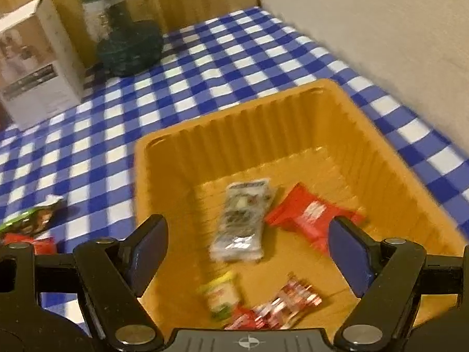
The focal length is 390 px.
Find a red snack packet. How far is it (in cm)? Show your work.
Position in the image: (302, 212)
Opposite edges: (305, 236), (324, 199)
Size in pixels = sqrt((324 - 305)**2 + (236 - 199)**2) = 42 px
Actual size ~ 3.5 cm
Depth = focal length * actual size / size in pixels = 390 * 3.5 / 42 = 32.5 cm
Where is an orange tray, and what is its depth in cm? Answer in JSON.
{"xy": [308, 135], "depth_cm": 40.6}
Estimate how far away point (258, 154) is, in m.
0.406
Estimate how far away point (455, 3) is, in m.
0.293
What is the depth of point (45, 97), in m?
0.594
